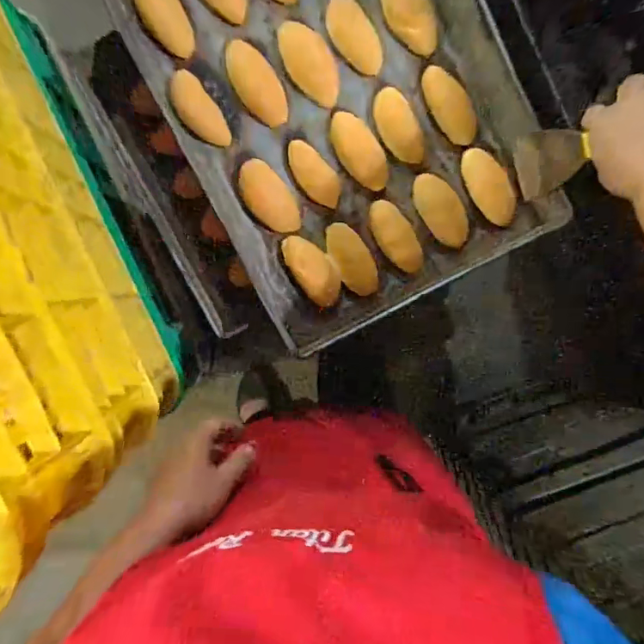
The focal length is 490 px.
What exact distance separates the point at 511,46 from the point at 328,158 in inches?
9.24

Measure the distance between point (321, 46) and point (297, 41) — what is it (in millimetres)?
27

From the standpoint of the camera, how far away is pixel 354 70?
0.582 metres

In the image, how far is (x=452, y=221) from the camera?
60.3 cm

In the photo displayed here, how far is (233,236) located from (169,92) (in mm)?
171

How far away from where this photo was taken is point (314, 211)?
1.945 ft

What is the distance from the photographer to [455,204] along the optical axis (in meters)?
0.602

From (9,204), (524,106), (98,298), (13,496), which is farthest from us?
(524,106)

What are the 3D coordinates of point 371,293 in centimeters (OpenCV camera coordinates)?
(6.0, -3.4, 59.1)

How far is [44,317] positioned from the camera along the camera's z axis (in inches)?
15.24

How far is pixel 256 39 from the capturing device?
57.7 centimetres

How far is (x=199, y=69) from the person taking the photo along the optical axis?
0.577 m

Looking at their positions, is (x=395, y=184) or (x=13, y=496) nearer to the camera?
(x=13, y=496)

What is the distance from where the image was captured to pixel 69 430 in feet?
1.225

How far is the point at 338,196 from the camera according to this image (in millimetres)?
592

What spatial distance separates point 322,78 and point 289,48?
0.156ft

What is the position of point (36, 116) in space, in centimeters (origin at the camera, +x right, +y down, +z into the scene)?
(-31.0, -22.2, 54.6)

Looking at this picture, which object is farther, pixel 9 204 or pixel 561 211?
pixel 561 211

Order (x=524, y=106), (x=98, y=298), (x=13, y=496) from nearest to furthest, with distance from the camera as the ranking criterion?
(x=13, y=496) < (x=98, y=298) < (x=524, y=106)

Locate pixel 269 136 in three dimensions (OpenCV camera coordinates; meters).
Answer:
(-0.061, -0.219, 0.588)

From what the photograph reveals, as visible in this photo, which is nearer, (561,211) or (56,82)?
(561,211)

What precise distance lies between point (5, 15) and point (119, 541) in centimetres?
62.9

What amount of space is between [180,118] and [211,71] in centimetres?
6.7
